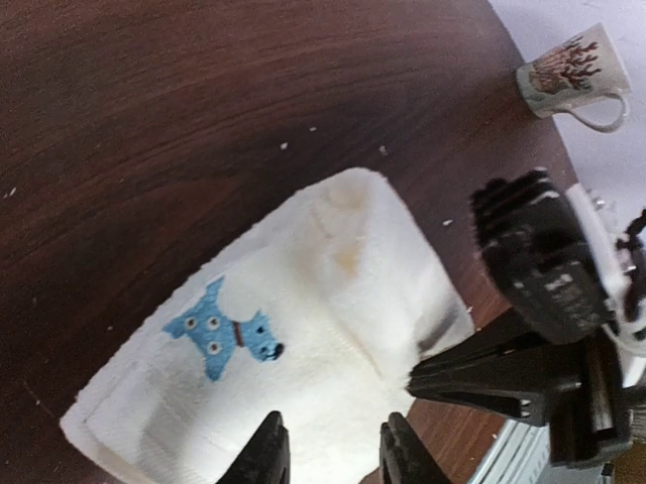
Q1. Would you say pixel (x=587, y=452) lies more than 200 mm from where the camera is? Yes or no?
A1. No.

Q2. Compute the depth of pixel (x=90, y=108) in camera coordinates. I need it in mm. Roughly is fine.
A2. 115

Q3. Report the depth value at the patterned mug at (x=571, y=76). I need it in mm. Roughly is fine.
A3. 289

Q4. Pixel (x=291, y=286) — depth? I need it in mm. Roughly is fine.
A4. 139

Q5. depth of pixel (x=417, y=175)
I need it in mm. Roughly is fine.
A5. 215

Q6. Say which is more distant from the camera: pixel (x=586, y=169) or pixel (x=508, y=226).
A6. pixel (x=586, y=169)

Q7. Camera-to-pixel (x=573, y=283) range? I need it in mm. Roughly is fine.
A7. 64

